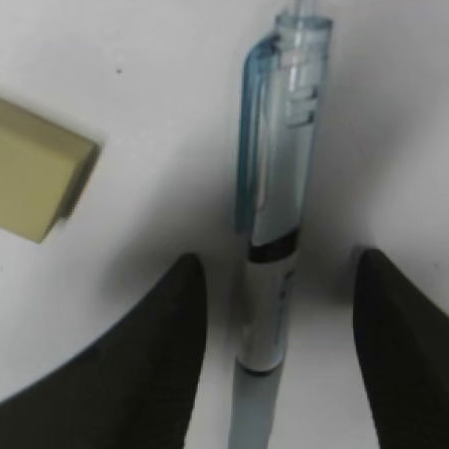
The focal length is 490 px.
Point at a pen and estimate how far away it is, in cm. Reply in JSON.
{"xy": [276, 208], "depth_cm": 9.5}
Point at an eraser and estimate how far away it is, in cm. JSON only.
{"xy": [18, 177], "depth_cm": 9.0}
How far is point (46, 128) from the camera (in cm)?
9.4
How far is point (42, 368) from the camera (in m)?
0.128
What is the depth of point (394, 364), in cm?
9.0
